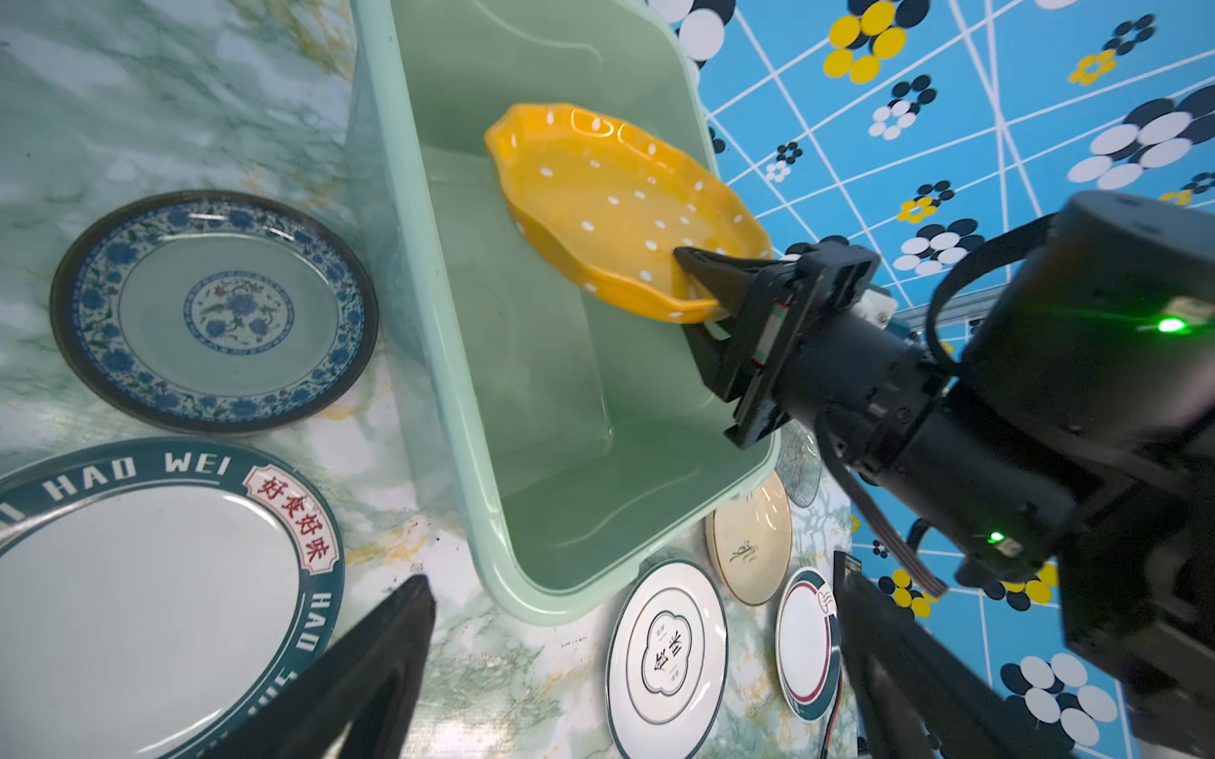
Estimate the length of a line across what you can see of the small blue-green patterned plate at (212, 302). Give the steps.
Actual size ≈ 14.9 cm
Edge pixels: (214, 191), (214, 432)
Size in pixels = 432 − 191 = 241 px
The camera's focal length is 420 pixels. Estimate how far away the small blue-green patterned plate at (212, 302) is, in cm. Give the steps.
Depth = focal length × actual size / size in pixels = 420 × 14.9 / 241 = 26.0 cm
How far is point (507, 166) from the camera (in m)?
0.266
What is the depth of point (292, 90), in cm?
33.3
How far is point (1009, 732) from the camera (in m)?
0.058
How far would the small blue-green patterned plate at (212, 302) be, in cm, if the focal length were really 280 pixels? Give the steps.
Depth = focal length × actual size / size in pixels = 280 × 14.9 / 241 = 17.3 cm
